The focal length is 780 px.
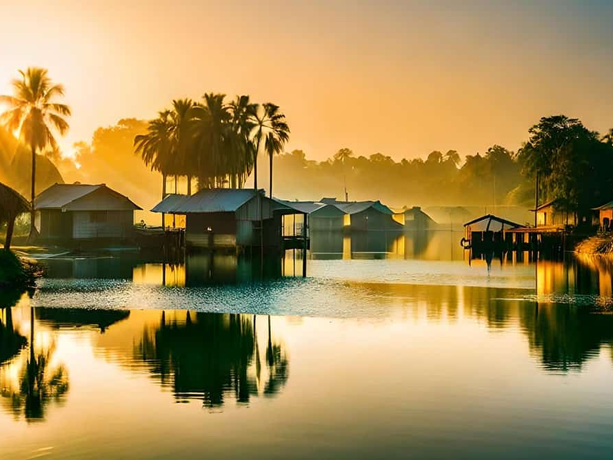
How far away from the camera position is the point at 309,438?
13.2 m

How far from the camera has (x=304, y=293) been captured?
3591 cm

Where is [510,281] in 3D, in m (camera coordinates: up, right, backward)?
(-2.89, 11.41, -43.43)

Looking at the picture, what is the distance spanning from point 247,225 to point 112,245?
1346 centimetres

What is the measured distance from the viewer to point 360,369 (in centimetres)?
1878

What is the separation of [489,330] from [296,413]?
11.7 m

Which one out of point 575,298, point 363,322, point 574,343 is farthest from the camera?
point 575,298

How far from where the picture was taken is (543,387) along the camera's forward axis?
16737mm

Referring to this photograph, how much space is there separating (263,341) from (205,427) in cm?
876

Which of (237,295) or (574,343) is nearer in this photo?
(574,343)

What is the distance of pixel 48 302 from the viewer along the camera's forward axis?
102ft

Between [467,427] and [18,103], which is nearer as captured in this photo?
[467,427]

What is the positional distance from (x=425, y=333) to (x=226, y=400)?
1005 cm

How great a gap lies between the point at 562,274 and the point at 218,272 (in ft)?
70.3

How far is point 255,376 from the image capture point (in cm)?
1791

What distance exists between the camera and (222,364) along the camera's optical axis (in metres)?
19.2

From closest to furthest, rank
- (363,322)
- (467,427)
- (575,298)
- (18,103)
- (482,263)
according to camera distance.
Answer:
1. (467,427)
2. (363,322)
3. (575,298)
4. (482,263)
5. (18,103)

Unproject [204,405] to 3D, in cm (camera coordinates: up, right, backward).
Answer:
(-343, -200, -1527)

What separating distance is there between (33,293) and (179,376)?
61.7 feet

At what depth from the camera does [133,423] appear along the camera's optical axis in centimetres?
1408

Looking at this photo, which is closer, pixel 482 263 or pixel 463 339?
pixel 463 339

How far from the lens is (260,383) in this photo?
1729cm

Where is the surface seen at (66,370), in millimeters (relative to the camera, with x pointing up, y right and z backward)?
(-3322, -5694, -18569)
